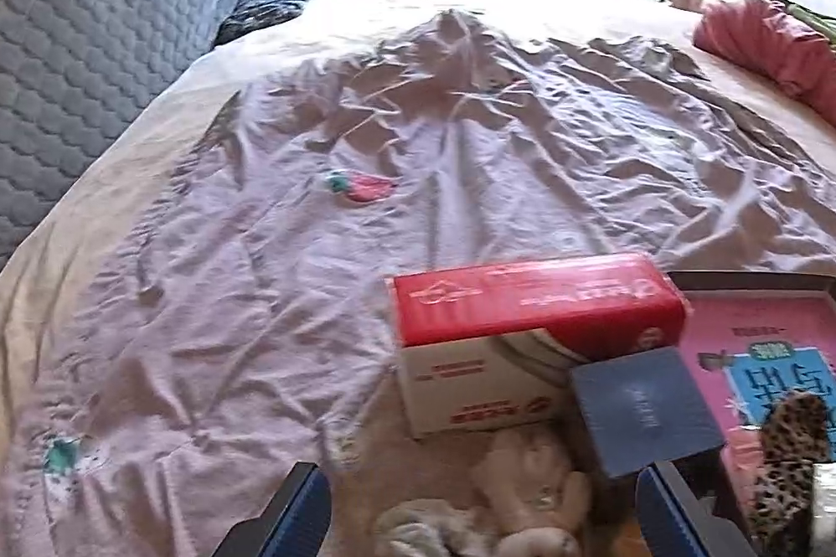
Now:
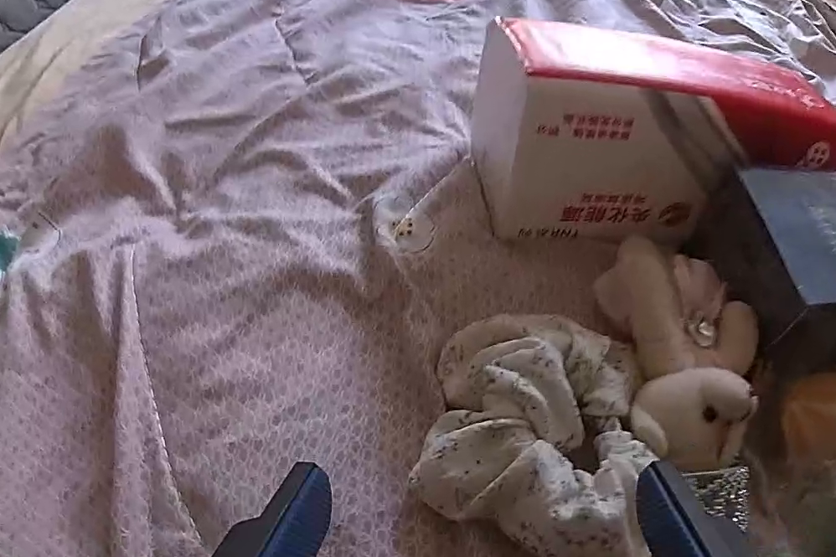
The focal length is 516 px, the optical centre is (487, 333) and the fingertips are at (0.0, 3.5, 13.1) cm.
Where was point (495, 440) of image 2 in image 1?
out of view
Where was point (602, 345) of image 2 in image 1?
[467, 519]
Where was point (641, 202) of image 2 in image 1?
[507, 404]
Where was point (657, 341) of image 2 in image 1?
[507, 512]
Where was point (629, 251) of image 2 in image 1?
[496, 445]
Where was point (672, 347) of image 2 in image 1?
[517, 516]
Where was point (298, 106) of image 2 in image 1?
[266, 340]
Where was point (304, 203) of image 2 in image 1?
[279, 425]
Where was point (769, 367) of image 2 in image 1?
[605, 513]
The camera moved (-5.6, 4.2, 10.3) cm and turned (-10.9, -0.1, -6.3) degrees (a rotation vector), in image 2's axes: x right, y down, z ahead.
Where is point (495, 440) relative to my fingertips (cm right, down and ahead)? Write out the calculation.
Match in image 1: out of view, so can't triangulate
Depth by eye ≈ 14.5 cm
Right of the camera = (x − centre x) × depth ÷ focal length = (495 − 487) × 14.5 ÷ 516 = 0.2 cm
Down from the camera = (y − centre y) × depth ÷ focal length = (440 − 333) × 14.5 ÷ 516 = 3.0 cm
Offset = (right, down, depth) − fingertips = (0.2, 3.0, 14.5) − (0.0, 3.5, 13.1) = (0.2, -0.5, 1.4) cm
If I closed now, would that point be between the fingertips? no
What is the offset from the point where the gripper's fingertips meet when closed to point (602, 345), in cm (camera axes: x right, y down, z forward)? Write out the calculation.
Match in image 1: (467, 519)
Lens distortion: small
With the camera's turn undone = (467, 519) rotated by (10.9, 0.1, 6.3) degrees = (455, 411)
Shift in x = 455 − 602 = -147 px
Pixels from centre = 455 − 487 = -32 px
Depth = (focal length × move right − pixels from centre × move ahead) ÷ shift = (516 × (-5.6) − (-32) × 10.3) ÷ (-147) = (-2889.6 − (-329.6)) ÷ (-147) = -2560 ÷ (-147) = 17.4 cm
Right of the camera = (x − centre x) × depth ÷ focal length = (602 − 487) × 17.4 ÷ 516 = 3.9 cm
Down from the camera = (y − centre y) × depth ÷ focal length = (345 − 333) × 17.4 ÷ 516 = 0.4 cm
Offset = (right, down, depth) − fingertips = (3.9, 0.4, 17.4) − (0.0, 3.5, 13.1) = (3.9, -3.1, 4.3) cm
If I closed now, would that point be between the fingertips? no
